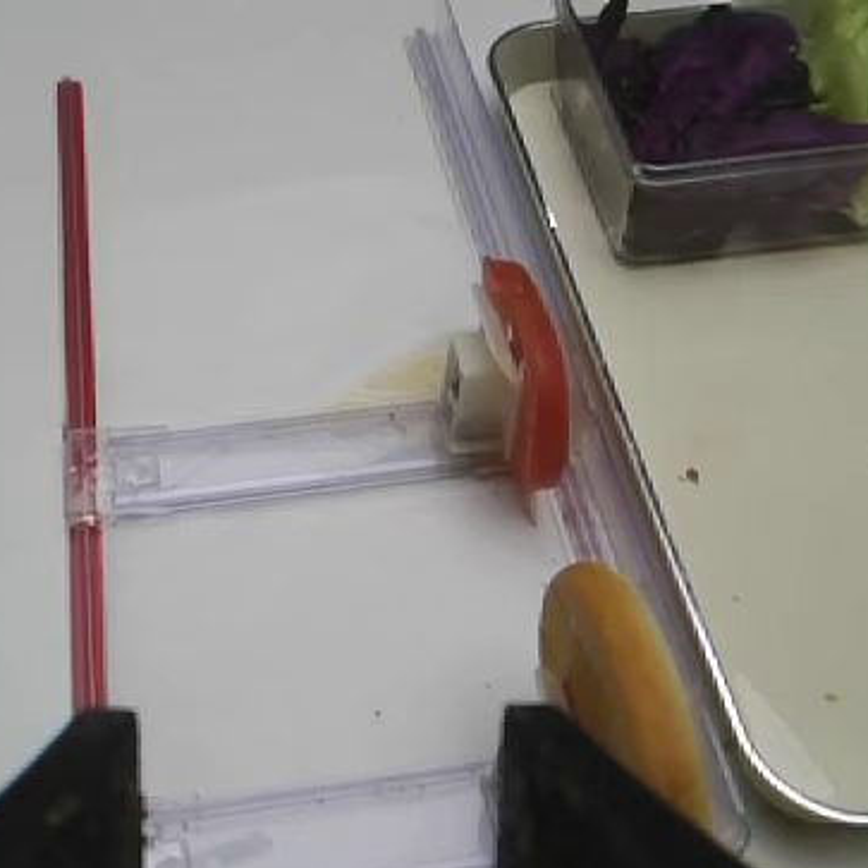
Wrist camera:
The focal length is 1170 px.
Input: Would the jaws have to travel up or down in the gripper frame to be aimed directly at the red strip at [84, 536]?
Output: Move the gripper down.
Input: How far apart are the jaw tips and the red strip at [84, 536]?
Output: Around 28.7 cm, I'd say.
